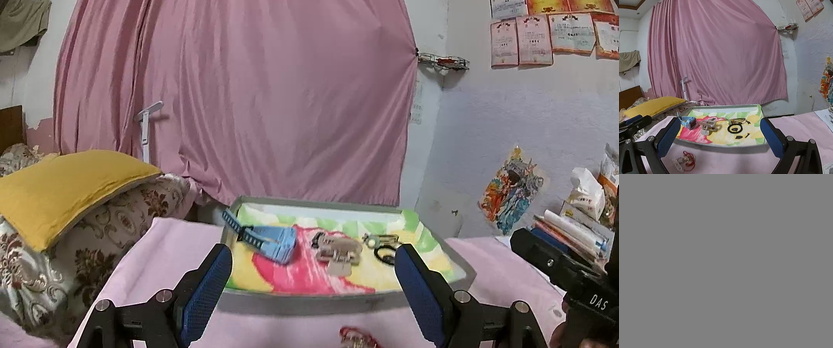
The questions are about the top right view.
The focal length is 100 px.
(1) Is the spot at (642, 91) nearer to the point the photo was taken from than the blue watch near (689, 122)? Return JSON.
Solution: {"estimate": false}
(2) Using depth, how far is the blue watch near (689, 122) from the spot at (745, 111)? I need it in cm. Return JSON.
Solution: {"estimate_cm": 24.9}
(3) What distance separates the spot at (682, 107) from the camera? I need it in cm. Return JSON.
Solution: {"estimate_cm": 91.8}
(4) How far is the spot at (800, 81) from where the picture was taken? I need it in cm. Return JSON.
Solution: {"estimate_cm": 100.9}
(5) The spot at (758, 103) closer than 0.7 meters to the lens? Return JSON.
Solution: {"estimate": false}
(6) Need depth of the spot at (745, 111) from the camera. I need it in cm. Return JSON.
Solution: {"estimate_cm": 42.4}
